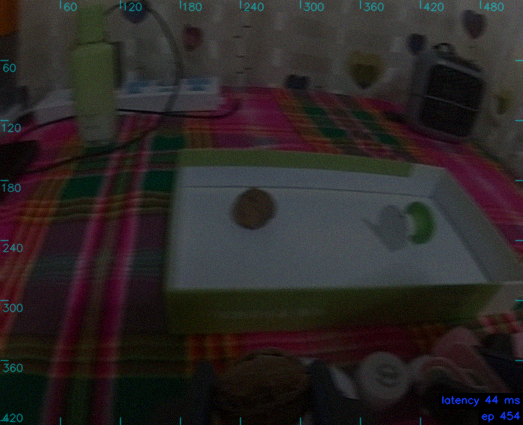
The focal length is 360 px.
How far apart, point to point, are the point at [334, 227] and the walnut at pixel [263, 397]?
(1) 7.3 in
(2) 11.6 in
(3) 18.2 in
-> (1)
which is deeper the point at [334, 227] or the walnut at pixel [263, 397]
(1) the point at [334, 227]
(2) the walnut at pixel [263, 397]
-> (1)
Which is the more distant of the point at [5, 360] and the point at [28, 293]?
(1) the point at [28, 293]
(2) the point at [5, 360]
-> (1)
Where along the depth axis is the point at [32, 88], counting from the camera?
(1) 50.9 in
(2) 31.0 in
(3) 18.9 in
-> (3)
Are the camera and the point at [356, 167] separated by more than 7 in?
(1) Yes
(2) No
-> (1)
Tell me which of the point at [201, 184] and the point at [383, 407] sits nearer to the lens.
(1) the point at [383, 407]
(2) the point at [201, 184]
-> (1)
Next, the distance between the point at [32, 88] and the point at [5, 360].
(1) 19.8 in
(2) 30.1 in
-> (1)
